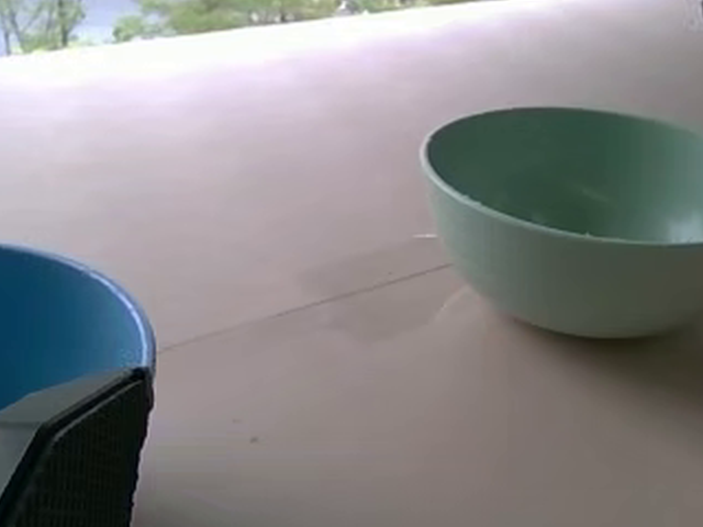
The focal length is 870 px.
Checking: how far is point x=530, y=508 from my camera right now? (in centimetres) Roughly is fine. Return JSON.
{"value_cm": 23}
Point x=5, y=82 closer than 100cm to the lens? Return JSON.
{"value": true}
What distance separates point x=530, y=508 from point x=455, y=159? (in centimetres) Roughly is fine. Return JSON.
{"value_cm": 17}
